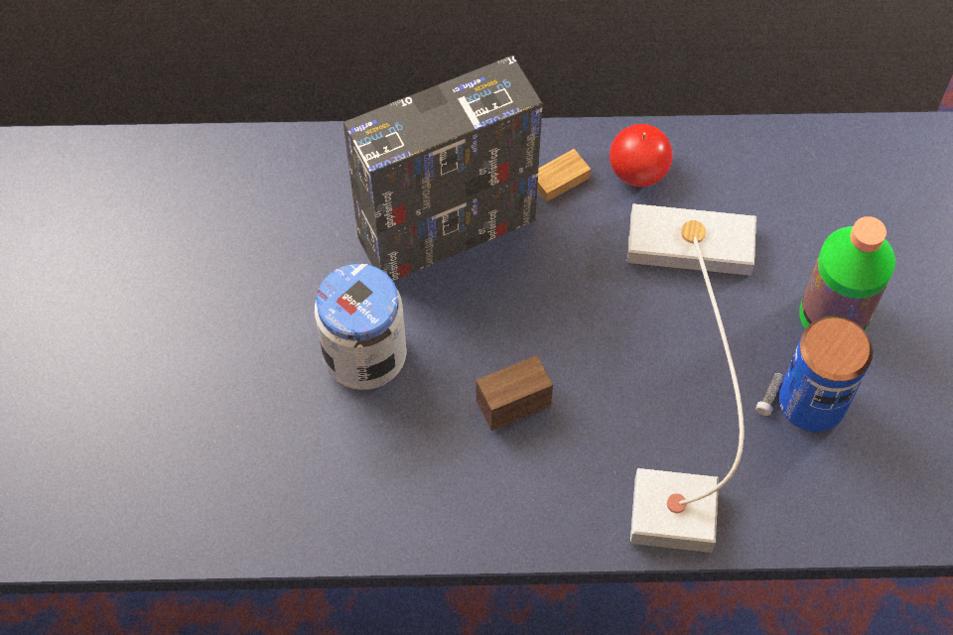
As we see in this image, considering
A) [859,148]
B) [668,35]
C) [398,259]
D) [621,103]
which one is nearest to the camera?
[398,259]

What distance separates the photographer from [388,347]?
1.488 m

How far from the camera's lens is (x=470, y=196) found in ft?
5.045

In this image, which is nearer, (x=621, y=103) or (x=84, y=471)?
(x=84, y=471)

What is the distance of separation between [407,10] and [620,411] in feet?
2.417

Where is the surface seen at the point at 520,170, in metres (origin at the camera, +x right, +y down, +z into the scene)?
(0.043, -0.143, 1.539)

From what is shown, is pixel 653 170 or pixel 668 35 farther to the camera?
pixel 668 35

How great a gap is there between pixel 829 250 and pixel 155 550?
68.9cm

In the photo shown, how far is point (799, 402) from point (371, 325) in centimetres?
40.8

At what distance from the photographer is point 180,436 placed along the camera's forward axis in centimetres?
152.7

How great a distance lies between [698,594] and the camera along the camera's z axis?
224.8cm

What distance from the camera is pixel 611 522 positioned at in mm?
1485

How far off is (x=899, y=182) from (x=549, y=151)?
37.0cm

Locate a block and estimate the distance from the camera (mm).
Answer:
(513, 392), 1496 mm

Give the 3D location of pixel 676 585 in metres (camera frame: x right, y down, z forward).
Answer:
(0.285, 0.383, 2.254)

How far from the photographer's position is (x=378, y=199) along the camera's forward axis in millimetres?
1466

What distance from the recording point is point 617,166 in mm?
1627

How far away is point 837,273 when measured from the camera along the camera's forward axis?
147.4 centimetres
